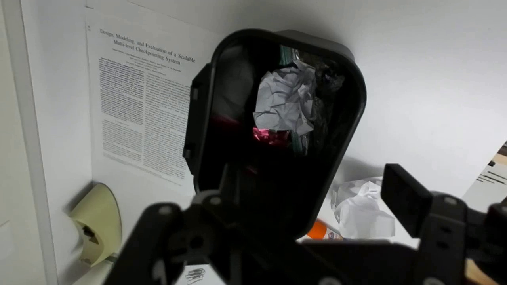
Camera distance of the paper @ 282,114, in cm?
38.5 centimeters
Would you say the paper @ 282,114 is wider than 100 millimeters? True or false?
false
